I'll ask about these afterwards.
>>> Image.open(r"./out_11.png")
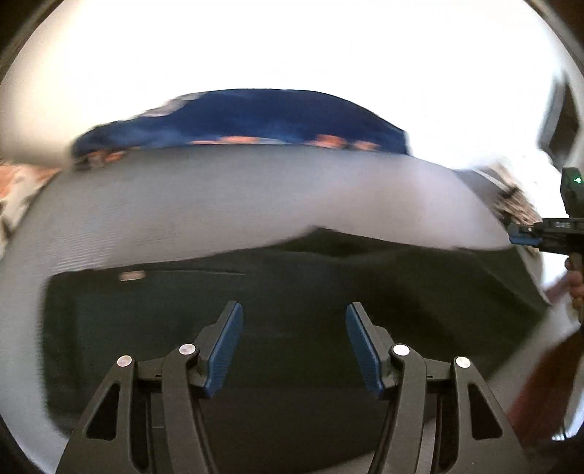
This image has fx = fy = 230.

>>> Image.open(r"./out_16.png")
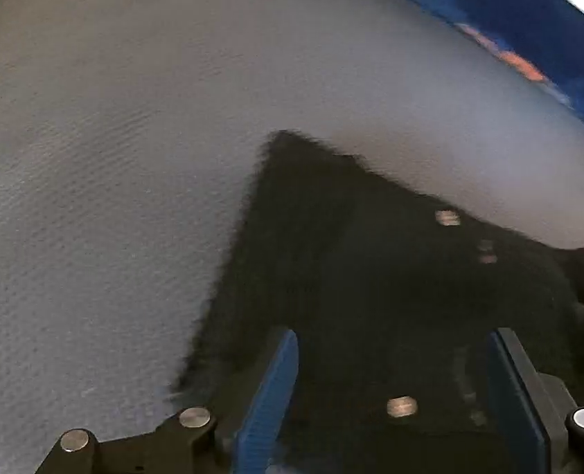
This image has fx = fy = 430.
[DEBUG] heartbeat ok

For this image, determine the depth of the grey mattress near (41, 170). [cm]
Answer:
22.2 cm.
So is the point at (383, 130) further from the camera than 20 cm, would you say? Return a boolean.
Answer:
True
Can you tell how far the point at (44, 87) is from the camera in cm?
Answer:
24.7 cm.
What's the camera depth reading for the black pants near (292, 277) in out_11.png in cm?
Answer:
23.5 cm.
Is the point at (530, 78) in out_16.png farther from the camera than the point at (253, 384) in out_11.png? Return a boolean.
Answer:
True
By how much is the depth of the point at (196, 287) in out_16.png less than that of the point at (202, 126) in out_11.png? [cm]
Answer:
13.4 cm.
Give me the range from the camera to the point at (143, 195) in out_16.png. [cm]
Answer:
23.7 cm.
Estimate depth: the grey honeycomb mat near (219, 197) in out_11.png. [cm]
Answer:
32.5 cm.
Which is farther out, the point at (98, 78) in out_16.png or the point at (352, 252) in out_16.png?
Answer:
The point at (98, 78) in out_16.png.
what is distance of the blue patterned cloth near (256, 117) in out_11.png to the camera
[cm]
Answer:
37.5 cm.
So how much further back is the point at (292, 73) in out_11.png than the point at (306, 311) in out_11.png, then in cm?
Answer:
17.7 cm.
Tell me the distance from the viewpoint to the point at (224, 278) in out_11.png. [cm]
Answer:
21.9 cm.
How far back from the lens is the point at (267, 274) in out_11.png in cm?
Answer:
23.2 cm.
